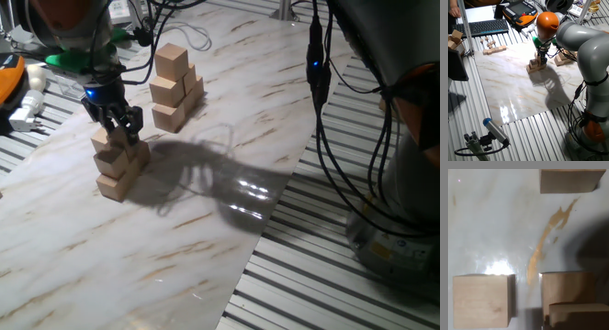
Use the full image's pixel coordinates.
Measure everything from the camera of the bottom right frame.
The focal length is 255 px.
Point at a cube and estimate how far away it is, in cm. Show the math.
Location: (567, 288)
Endpoints: (541, 296), (595, 294)
Size in pixels = √((595 - 541)² + (296 - 294)²) = 54 px
True size ≈ 4.9 cm
Distance from the camera = focal length · true size / size in pixels = 255 · 4.9 / 54 = 23.1 cm
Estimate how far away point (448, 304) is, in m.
0.28
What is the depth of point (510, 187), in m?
0.28
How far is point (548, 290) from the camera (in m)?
0.23
